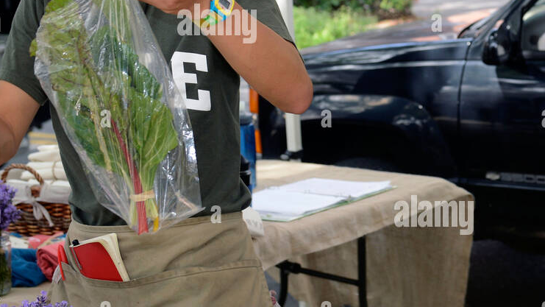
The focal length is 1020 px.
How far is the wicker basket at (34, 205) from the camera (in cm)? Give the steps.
Opposite edges: (28, 164), (28, 236)
Actual span ≈ 25.1 cm
Span in the image = 236 − 164 = 72 px
Distance = focal length × actual span ÷ span in the image = 1020 × 25.1 ÷ 72 = 355.6 cm
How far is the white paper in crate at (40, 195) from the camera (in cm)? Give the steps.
Opposite edges: (2, 172), (67, 201)
Actual span ≈ 25.2 cm
Span in the image = √((67 − 2)² + (201 − 172)²) = 71 px
Distance = focal length × actual span ÷ span in the image = 1020 × 25.2 ÷ 71 = 362.0 cm
